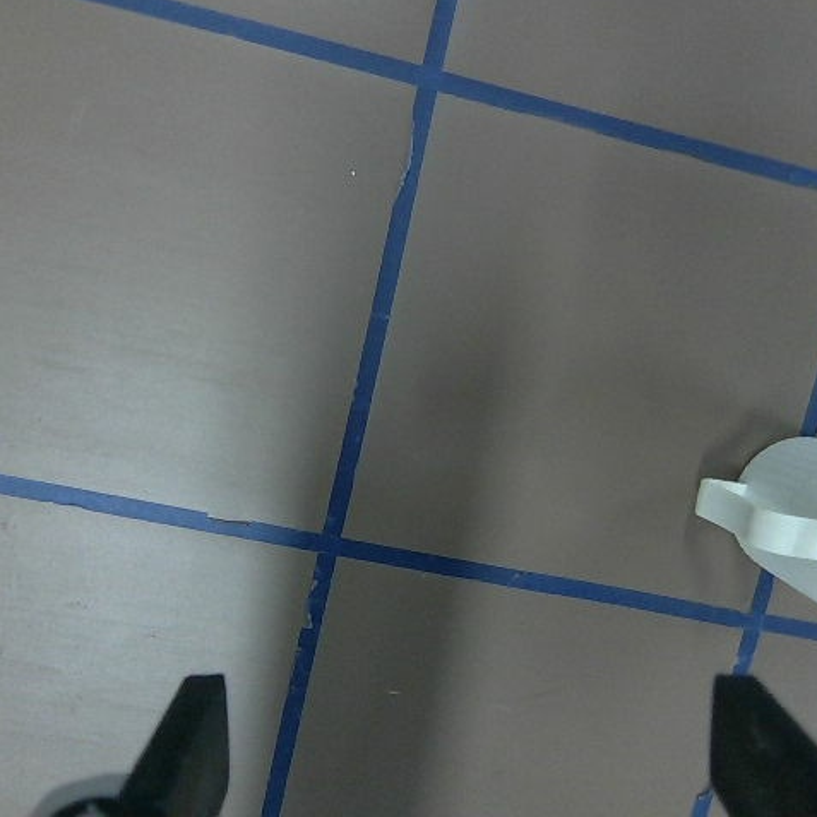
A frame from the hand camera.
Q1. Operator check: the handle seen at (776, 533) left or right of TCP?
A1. right

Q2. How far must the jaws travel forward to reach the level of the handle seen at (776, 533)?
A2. approximately 18.5 centimetres

